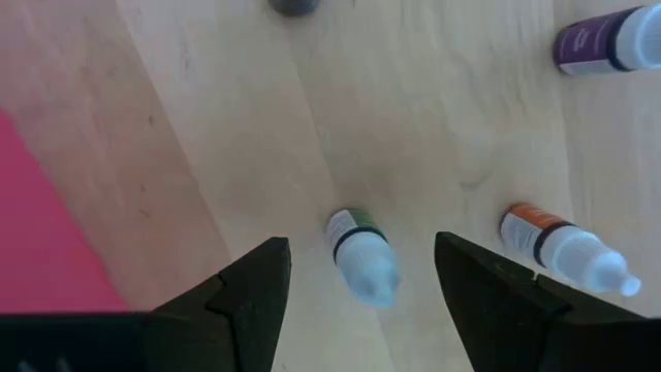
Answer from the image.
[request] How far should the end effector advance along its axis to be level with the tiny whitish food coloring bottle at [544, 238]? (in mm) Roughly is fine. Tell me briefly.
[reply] Looks like 7mm.
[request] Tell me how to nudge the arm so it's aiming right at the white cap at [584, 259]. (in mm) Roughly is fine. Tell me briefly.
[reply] Translate 69mm to the right and 2mm down.
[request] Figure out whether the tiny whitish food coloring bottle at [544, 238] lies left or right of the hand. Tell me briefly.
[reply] Right for the tiny whitish food coloring bottle at [544, 238].
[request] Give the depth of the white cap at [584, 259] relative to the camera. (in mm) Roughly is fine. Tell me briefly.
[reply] That's 104mm.
